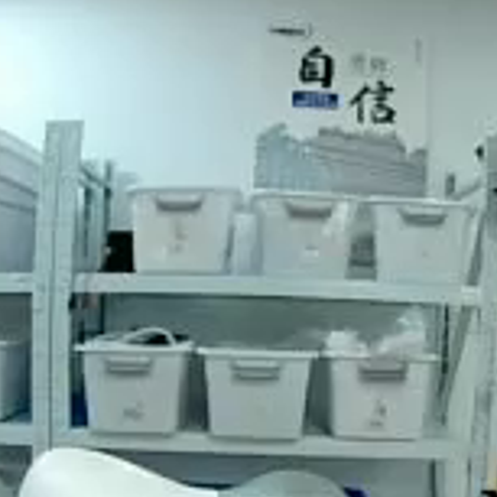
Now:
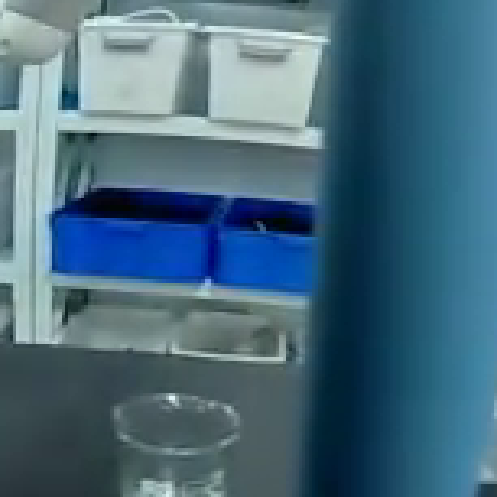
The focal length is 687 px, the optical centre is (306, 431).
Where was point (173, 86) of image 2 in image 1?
[175, 405]
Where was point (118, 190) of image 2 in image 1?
hidden
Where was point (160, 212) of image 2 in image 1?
out of view
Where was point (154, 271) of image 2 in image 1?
out of view
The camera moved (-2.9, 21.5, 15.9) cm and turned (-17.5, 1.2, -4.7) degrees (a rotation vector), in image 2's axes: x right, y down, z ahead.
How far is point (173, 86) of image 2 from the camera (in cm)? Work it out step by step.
Match in image 1: (175, 405)
Lens distortion: too large to triangulate
Depth ≈ 147.0 cm
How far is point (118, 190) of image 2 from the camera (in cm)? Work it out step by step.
Match in image 1: hidden, so can't triangulate
Depth ≈ 204.2 cm
